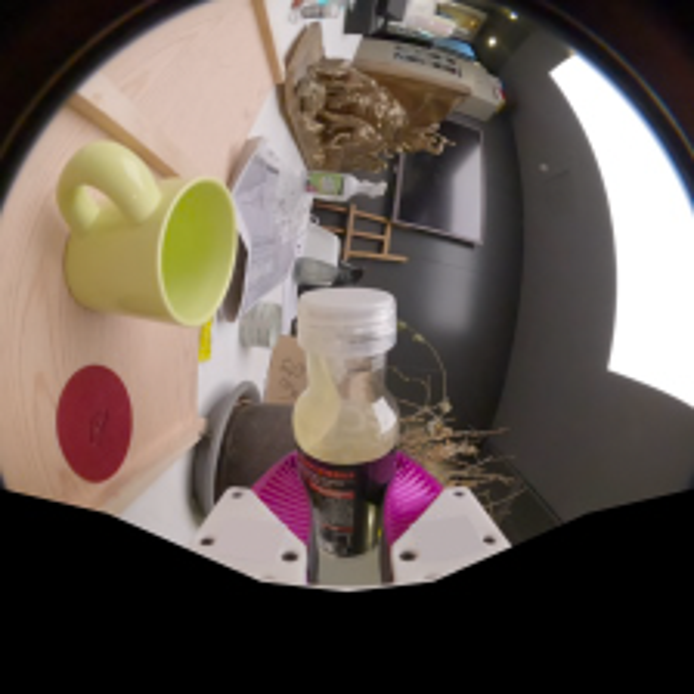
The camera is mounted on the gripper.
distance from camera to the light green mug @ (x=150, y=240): 8 centimeters
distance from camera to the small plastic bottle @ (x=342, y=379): 9 centimeters
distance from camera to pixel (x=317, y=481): 10 centimeters
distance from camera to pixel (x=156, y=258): 8 centimeters
